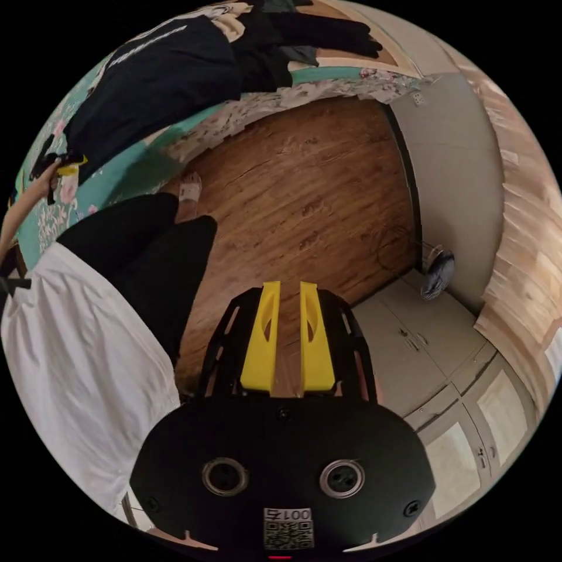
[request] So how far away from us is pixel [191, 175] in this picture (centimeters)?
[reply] Roughly 68.1 cm from the viewpoint.
